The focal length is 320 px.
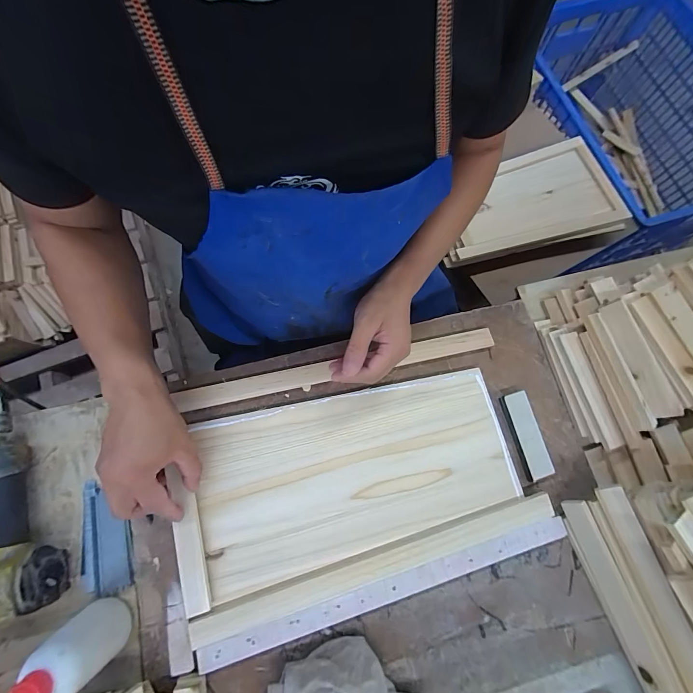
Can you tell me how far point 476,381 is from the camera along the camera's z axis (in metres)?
0.449

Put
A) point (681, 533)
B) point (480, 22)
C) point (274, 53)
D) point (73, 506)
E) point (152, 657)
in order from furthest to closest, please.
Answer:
point (73, 506) > point (152, 657) > point (681, 533) > point (274, 53) > point (480, 22)

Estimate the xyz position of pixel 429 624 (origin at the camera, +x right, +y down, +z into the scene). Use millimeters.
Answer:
(100, 336, 390)

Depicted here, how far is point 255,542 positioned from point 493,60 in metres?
0.518

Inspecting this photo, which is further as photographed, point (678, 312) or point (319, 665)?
point (678, 312)

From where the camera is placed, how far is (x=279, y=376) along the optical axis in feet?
1.454

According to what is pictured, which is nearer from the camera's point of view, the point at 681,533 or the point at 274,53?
the point at 274,53

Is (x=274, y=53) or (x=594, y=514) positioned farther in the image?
(x=594, y=514)

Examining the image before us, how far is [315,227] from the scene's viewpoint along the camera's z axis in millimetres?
267

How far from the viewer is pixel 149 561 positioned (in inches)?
15.63

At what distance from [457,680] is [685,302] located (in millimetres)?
536

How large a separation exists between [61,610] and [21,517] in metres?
0.122

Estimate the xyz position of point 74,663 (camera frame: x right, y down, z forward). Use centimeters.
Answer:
(-26.4, 30.7, 31.2)

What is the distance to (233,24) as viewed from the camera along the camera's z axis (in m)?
0.226

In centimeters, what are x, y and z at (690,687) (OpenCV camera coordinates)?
(36.0, 35.7, 33.8)

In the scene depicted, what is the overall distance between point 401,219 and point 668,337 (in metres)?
0.395

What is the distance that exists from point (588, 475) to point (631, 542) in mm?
86

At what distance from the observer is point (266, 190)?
0.237m

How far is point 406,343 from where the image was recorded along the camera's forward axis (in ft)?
1.212

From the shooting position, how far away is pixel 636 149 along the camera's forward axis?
1313 mm

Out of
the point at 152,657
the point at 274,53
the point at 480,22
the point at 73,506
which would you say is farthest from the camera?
the point at 73,506

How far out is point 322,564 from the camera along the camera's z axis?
1.281 feet

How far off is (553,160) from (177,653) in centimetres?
124.2
